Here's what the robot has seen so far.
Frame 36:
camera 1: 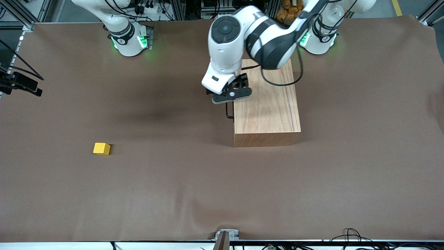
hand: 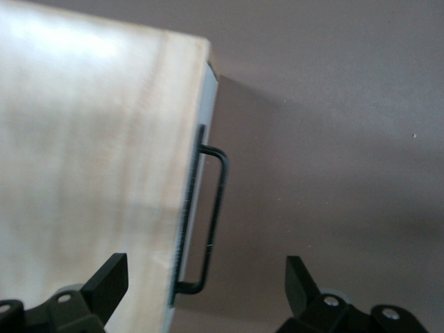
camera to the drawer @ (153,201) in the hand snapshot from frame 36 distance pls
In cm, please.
22.0
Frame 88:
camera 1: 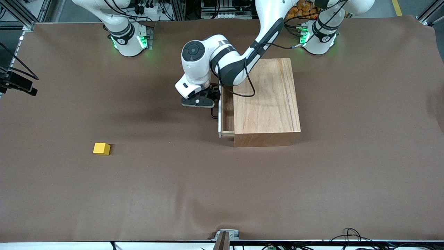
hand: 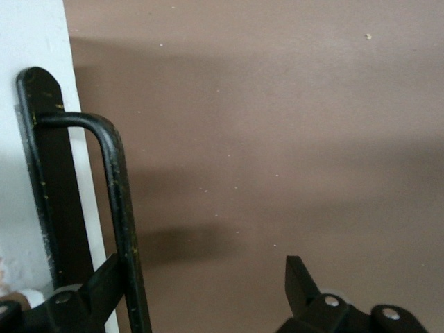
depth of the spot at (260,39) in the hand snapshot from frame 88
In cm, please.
27.0
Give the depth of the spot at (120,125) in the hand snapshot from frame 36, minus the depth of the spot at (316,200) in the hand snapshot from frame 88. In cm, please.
-9.0
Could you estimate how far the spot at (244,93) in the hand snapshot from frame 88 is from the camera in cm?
27.8
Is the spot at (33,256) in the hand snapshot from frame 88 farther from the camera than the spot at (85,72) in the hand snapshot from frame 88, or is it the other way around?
spot at (85,72) in the hand snapshot from frame 88
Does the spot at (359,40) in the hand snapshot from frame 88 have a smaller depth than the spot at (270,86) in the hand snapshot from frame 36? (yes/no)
Yes
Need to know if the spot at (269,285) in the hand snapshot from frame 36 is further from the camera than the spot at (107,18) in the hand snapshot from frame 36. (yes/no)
Yes
